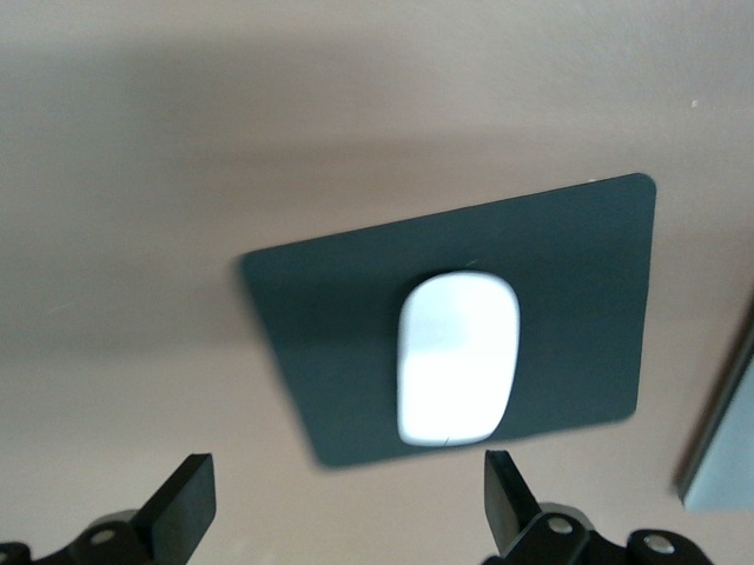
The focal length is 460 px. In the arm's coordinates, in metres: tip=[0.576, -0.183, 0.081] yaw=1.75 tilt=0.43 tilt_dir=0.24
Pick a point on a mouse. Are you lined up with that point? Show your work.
Mouse: pixel (460, 324)
Going straight down, the gripper lands at: (355, 318)
Gap right in the picture ≈ 0.053 m
Gap up in the picture ≈ 0.005 m
Picture right, in the arm's axes = (cos(yaw), sin(yaw)) = (cos(1.75), sin(1.75)) = (-0.178, 0.984)
Picture up, in the arm's axes = (-sin(yaw), cos(yaw)) = (-0.984, -0.178)
Move = gap right × picture right + gap up × picture up = 0.053 × (-0.178, 0.984) + 0.005 × (-0.984, -0.178) = (-0.014, 0.051) m
New position = tip + move = (0.576, -0.183) + (-0.014, 0.051) = (0.562, -0.132) m
Distance to move = √((-0.014)² + 0.051²) = 0.053 m
Lined up (within 0.02 m)? 0.053 ≥ 0.02, so no
